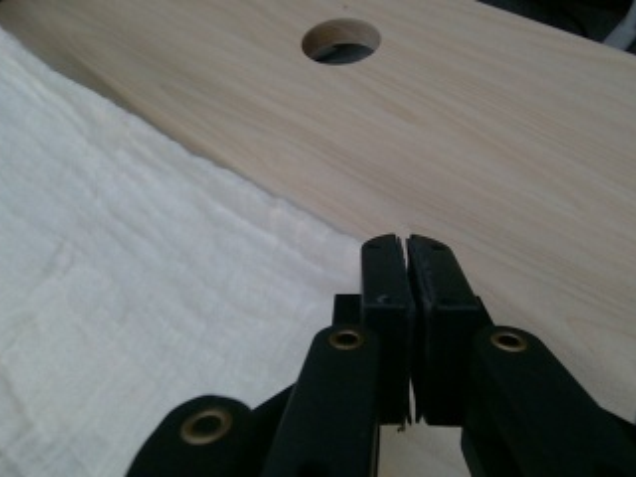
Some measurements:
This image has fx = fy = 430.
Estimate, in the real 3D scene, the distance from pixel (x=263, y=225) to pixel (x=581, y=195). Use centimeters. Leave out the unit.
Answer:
14.4
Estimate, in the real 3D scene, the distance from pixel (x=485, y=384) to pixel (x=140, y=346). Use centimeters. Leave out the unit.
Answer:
15.1
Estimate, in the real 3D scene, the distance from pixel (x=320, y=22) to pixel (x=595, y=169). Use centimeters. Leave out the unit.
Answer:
19.1
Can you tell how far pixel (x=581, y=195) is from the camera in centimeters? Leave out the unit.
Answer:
18.3
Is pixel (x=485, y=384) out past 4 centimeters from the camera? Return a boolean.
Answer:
True
